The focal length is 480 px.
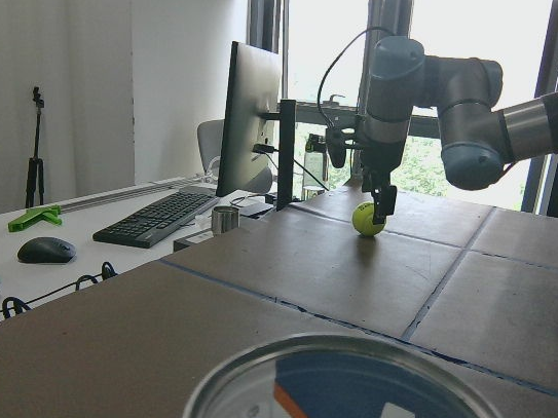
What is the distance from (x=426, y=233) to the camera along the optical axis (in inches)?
38.55

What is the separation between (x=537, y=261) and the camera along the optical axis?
2.808ft

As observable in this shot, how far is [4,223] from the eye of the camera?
3.888ft

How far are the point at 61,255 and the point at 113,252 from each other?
0.105m

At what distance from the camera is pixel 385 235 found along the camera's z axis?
0.947 meters

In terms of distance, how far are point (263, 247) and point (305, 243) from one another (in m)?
0.080

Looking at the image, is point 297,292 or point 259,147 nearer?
point 297,292

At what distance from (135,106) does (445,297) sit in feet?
6.359

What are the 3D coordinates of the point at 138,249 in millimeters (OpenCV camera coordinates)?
(-311, 89, 1071)

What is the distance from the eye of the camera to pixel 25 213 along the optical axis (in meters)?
1.224

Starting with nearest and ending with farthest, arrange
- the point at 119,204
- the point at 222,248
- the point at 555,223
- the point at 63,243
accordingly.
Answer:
the point at 222,248
the point at 63,243
the point at 555,223
the point at 119,204

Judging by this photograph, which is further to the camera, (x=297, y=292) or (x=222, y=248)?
(x=222, y=248)

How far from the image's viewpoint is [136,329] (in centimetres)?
55.9

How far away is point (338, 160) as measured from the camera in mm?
810

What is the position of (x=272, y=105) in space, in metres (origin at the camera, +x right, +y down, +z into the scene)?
(-0.017, -0.286, 1.322)

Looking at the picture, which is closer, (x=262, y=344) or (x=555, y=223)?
(x=262, y=344)

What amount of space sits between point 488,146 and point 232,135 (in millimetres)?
534

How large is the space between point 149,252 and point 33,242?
22.5 cm

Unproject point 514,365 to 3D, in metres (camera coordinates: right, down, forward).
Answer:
(0.266, 0.177, 0.527)

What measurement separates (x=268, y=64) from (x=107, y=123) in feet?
4.634

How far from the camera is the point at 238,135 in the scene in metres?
1.055

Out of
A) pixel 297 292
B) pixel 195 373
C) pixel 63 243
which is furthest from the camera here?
pixel 63 243

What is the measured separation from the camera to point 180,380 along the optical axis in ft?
1.545
